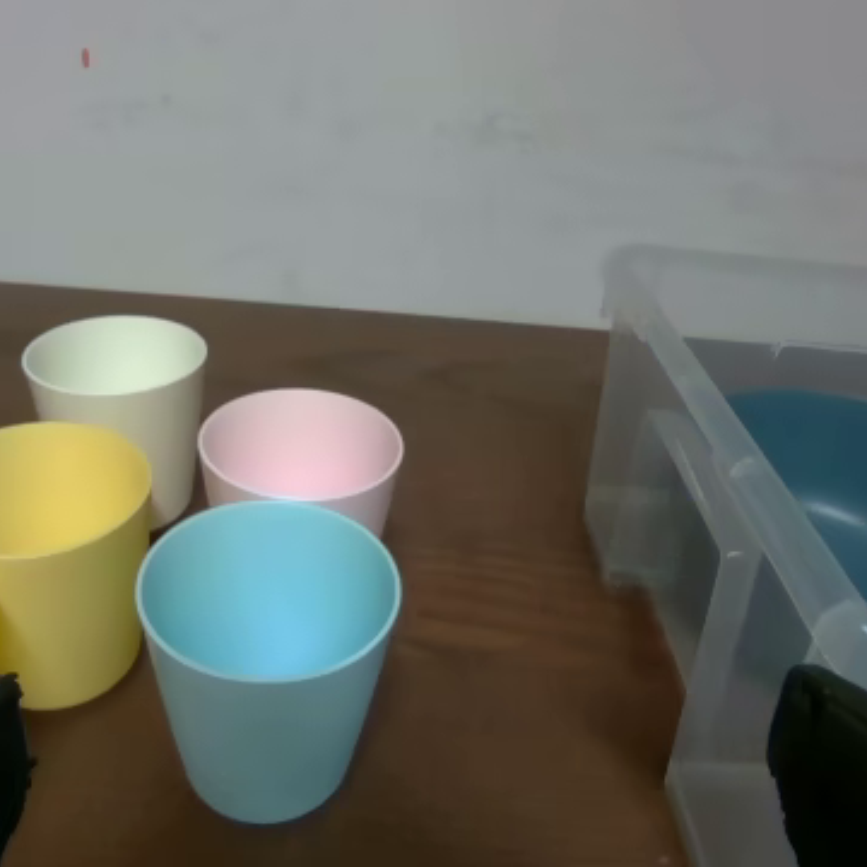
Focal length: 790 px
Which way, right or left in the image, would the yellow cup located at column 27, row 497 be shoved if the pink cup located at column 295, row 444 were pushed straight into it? left
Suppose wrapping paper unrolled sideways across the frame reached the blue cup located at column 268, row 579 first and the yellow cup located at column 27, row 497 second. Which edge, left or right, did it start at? right
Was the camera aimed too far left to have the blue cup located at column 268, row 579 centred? no
